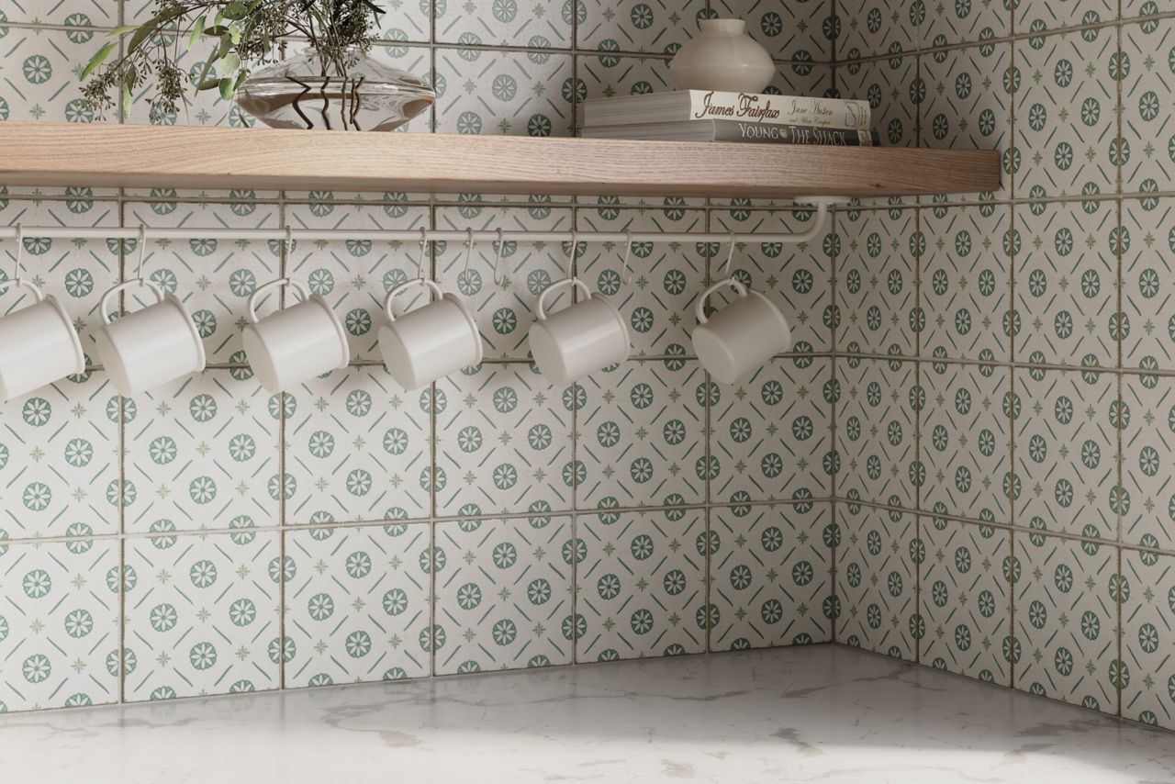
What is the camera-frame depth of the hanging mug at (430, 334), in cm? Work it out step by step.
Edge pixels: (401, 282), (441, 378)
Actual size parallel to the image plane ≈ 9.3 cm
Size in pixels = √((441 − 401)² + (378 − 282)²) = 104 px
Focal length ≈ 2650 px
Distance = focal length × actual size / size in pixels = 2650 × 9.3 / 104 = 237.0 cm
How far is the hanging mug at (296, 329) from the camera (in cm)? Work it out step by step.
Edge pixels: (270, 281), (310, 380)
Actual size parallel to the image plane ≈ 9.4 cm
Size in pixels = √((310 − 270)² + (380 − 281)²) = 107 px
Distance = focal length × actual size / size in pixels = 2650 × 9.4 / 107 = 232.8 cm
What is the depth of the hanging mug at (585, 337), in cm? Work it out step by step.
Edge pixels: (553, 283), (591, 374)
Actual size parallel to the image plane ≈ 9.1 cm
Size in pixels = √((591 − 553)² + (374 − 283)²) = 99 px
Distance = focal length × actual size / size in pixels = 2650 × 9.1 / 99 = 243.6 cm
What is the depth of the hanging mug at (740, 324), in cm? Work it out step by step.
Edge pixels: (696, 358), (775, 304)
Actual size parallel to the image plane ≈ 9.0 cm
Size in pixels = √((775 − 696)² + (358 − 304)²) = 96 px
Distance = focal length × actual size / size in pixels = 2650 × 9.0 / 96 = 248.4 cm
